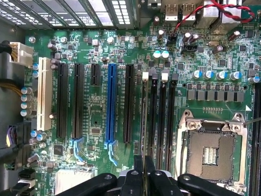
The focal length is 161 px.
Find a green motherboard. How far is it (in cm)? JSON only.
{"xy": [97, 118], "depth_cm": 19.6}
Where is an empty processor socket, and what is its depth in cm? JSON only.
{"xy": [212, 151], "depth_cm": 18.3}
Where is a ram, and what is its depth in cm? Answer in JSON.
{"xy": [144, 123], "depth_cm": 18.8}
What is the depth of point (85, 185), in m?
0.083
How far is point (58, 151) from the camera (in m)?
0.201
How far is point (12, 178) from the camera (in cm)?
19.8
